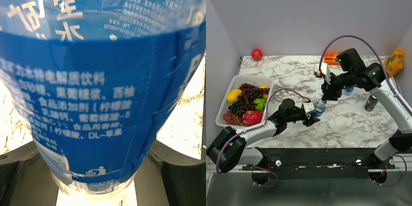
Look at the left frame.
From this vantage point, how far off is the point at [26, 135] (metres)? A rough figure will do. Roughly 0.28 metres.
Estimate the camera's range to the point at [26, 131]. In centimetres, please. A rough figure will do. Estimated at 28 centimetres.
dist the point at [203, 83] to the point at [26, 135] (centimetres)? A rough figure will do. They're about 32 centimetres apart.
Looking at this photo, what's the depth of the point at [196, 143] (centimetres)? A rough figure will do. I'd estimate 26 centimetres.
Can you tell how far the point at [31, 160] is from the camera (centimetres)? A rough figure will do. The point at [31, 160] sits about 7 centimetres away.
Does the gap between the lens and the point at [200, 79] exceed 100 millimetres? yep
